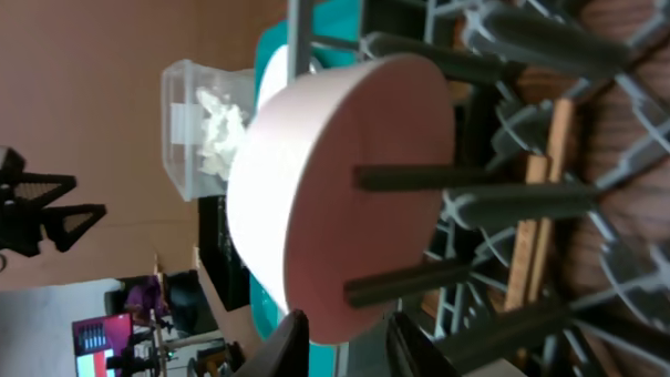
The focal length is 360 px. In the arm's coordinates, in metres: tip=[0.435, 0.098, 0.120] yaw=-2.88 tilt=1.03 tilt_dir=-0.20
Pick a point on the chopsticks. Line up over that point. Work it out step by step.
Chopsticks: at (524, 253)
Where the gripper would land: (569, 270)
Gap right in the image ≈ -0.008 m
Gap up in the image ≈ 0.009 m
Image right, in the arm's axes = (cos(yaw), sin(yaw)) = (cos(-2.88), sin(-2.88)) = (-0.966, -0.259)
Image up, in the arm's axes = (-sin(yaw), cos(yaw)) = (0.259, -0.966)
Move = gap right × image right + gap up × image up = -0.008 × (-0.966, -0.259) + 0.009 × (0.259, -0.966) = (0.010, -0.007) m
Goal = tip + move = (0.435, 0.098) + (0.010, -0.007) = (0.445, 0.091) m
Distance to move = √(0.010² + (-0.007)²) = 0.012 m
Already lined up (within 0.02 m)? 0.012 < 0.02, so yes
